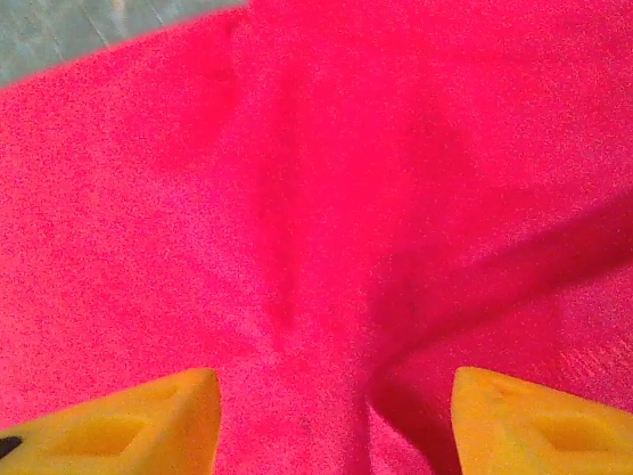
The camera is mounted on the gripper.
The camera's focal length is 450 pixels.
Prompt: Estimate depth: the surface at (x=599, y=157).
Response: The z-distance from the camera to the surface at (x=599, y=157) is 9.9 cm.

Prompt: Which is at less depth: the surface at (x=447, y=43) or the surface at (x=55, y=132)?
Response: Comparing how far the surface at (x=447, y=43) and the surface at (x=55, y=132) are from the camera, the nearer is the surface at (x=447, y=43).

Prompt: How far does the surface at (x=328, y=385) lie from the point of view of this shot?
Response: From the viewpoint of this photo, the surface at (x=328, y=385) is 14.5 cm away.

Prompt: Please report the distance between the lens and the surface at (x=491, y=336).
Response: Along the camera's viewing axis, the surface at (x=491, y=336) is 11.8 cm out.

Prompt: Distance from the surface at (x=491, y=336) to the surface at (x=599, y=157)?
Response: The actual distance between the surface at (x=599, y=157) and the surface at (x=491, y=336) is close to 5.2 cm.

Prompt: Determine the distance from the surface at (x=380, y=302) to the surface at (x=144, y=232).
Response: The actual distance between the surface at (x=380, y=302) and the surface at (x=144, y=232) is close to 9.7 cm.

